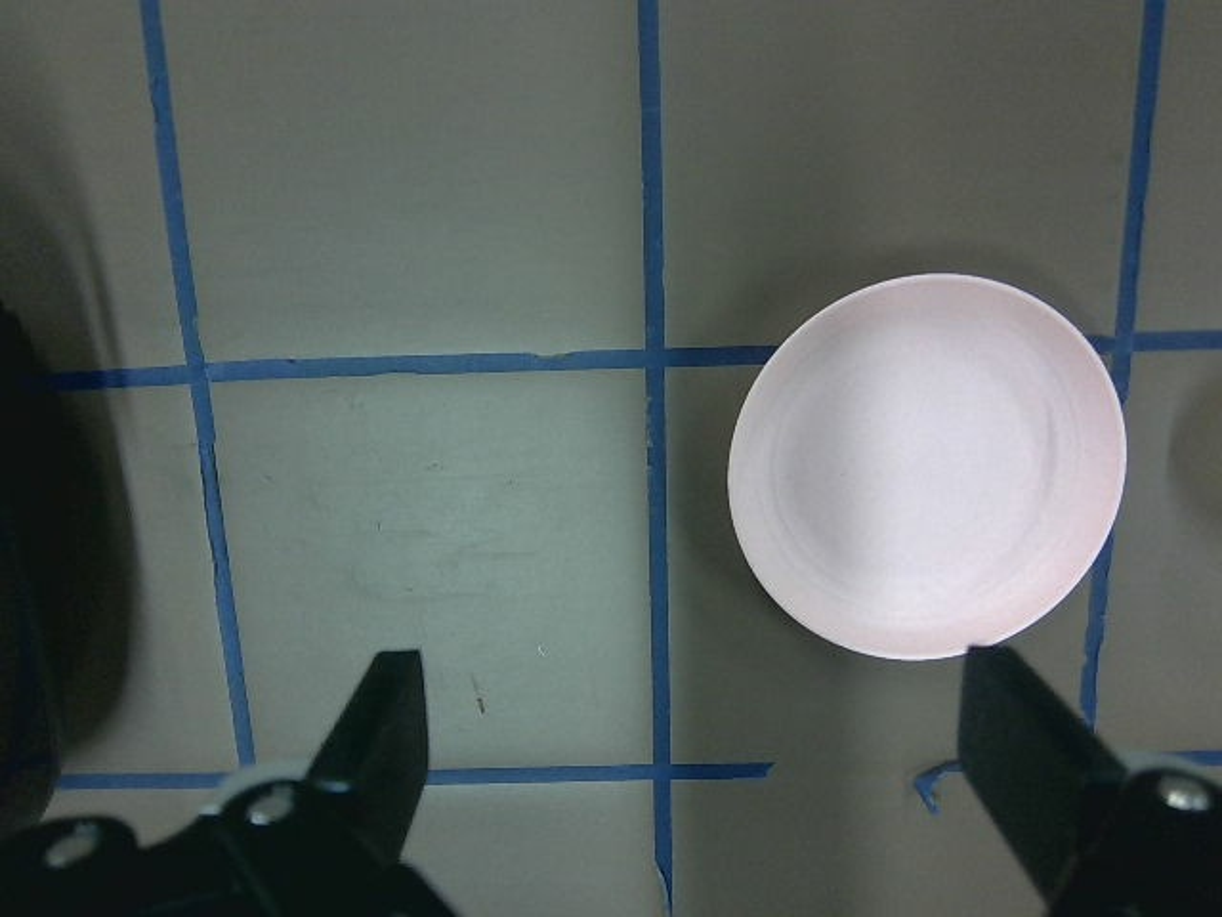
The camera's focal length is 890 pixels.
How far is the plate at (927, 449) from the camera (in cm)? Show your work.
Real size ≈ 19.8 cm
Opposite edges: (784, 609), (1070, 323)
Size in the image = √((1070 − 784)² + (609 − 323)²) = 404 px
Distance from the camera = focal length × real size / size in the image = 890 × 19.8 / 404 = 43.6 cm
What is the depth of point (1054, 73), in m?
0.432
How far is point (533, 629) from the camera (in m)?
0.496
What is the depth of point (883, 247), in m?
0.450
